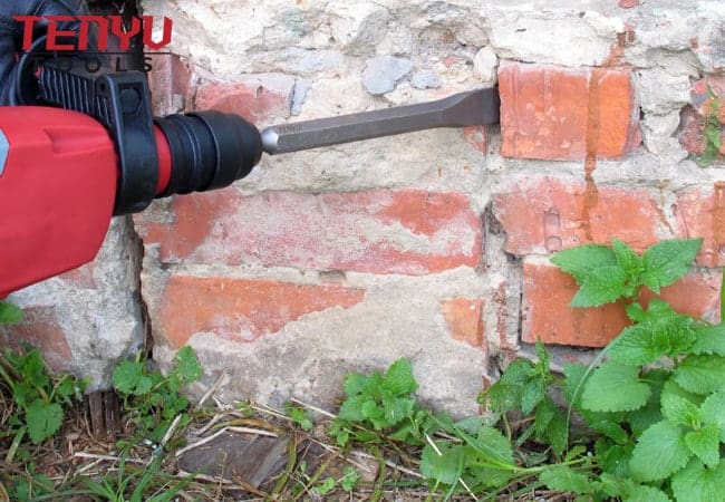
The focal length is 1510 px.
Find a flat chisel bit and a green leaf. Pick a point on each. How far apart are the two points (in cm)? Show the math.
Flat chisel bit: pixel (386, 123), depth ≈ 102.5 cm
Green leaf: pixel (653, 340), depth ≈ 102.2 cm
Difference in the image plane ≈ 23.3 cm
Depth difference = 102.5 - 102.2 = 0.3 cm
Distance = sqrt(difference in the image plane^2 + depth difference^2) = sqrt(23.3^2 + 0.3^2) = 23.3 cm
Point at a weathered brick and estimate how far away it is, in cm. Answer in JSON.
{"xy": [324, 230], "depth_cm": 112.1}
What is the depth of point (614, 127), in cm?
104.2
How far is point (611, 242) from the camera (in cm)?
105.9
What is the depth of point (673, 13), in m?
1.010
